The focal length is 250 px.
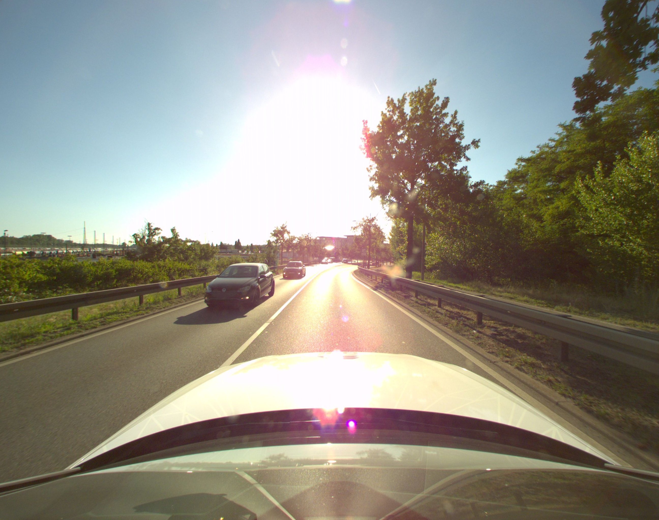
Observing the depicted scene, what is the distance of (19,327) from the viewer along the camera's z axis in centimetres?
528

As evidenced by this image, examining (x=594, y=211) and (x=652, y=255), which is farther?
(x=594, y=211)

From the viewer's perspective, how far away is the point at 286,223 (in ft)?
120

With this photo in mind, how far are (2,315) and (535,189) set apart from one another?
24045 mm

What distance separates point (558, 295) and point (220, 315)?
1180cm

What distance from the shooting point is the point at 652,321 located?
6.25 meters

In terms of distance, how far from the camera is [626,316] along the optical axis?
6.74m

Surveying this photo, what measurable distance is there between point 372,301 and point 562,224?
14499mm

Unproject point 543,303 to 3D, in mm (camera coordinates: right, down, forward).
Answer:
(7156, 1518, 8408)

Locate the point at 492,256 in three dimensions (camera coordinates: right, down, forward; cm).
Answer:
(962, -16, 1497)

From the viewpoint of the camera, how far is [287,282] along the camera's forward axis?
1744 cm

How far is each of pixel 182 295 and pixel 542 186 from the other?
22.1 m

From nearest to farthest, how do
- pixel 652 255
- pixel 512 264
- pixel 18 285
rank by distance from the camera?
pixel 18 285 < pixel 652 255 < pixel 512 264

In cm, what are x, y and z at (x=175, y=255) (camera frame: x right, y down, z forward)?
(-1442, -25, 2243)

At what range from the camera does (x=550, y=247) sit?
1473 centimetres

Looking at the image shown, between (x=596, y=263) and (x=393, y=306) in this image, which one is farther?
(x=596, y=263)

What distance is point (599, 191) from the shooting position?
10547 millimetres

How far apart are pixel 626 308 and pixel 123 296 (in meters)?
14.6

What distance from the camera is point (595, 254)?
10549 mm

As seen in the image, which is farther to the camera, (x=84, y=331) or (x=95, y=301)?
(x=95, y=301)

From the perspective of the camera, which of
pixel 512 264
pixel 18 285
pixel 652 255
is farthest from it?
pixel 512 264

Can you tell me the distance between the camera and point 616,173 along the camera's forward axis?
968 centimetres

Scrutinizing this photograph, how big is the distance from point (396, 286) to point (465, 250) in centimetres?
862
